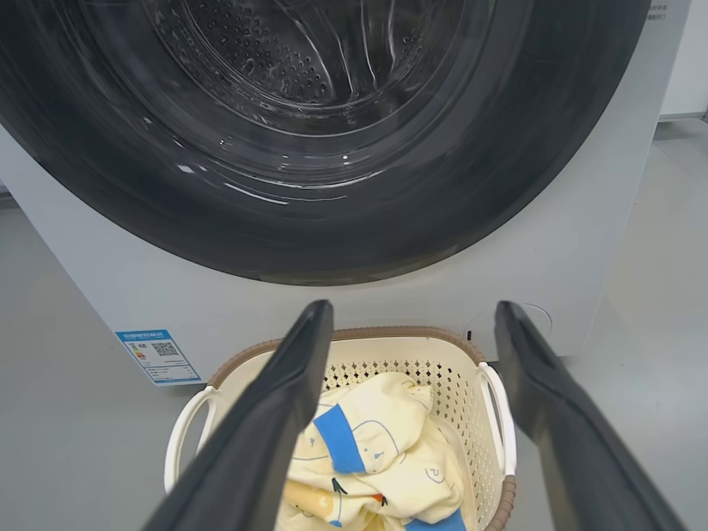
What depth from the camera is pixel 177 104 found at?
1.202ft

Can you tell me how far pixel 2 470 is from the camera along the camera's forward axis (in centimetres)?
58.9

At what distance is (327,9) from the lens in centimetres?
33.7

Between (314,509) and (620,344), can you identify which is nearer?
(314,509)

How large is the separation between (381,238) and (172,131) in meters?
0.196

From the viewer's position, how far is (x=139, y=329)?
0.533 m

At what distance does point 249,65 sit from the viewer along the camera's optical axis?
0.366 metres

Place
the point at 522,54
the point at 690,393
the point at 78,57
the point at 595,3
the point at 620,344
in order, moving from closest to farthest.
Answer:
the point at 595,3 → the point at 522,54 → the point at 78,57 → the point at 690,393 → the point at 620,344

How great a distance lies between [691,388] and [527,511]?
274 mm

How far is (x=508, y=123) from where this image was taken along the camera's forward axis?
1.003ft

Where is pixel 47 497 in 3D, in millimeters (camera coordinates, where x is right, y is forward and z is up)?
(-363, 550, -276)

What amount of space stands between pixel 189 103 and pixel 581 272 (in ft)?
1.358

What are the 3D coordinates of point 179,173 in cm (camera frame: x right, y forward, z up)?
(-14.6, 37.6, 7.7)

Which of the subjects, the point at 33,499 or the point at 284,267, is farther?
the point at 33,499

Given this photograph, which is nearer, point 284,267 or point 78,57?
point 78,57

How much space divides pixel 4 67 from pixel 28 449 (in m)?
0.509

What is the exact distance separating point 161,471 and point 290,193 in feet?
1.281

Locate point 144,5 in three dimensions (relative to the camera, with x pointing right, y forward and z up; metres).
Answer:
(-0.157, 0.329, 0.196)

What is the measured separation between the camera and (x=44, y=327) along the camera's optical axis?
0.797m

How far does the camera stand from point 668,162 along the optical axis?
0.903 m

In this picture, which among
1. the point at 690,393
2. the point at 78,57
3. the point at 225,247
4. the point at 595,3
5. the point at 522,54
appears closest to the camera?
the point at 595,3

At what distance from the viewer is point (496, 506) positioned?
1.047 ft

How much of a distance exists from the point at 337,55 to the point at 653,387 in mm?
542
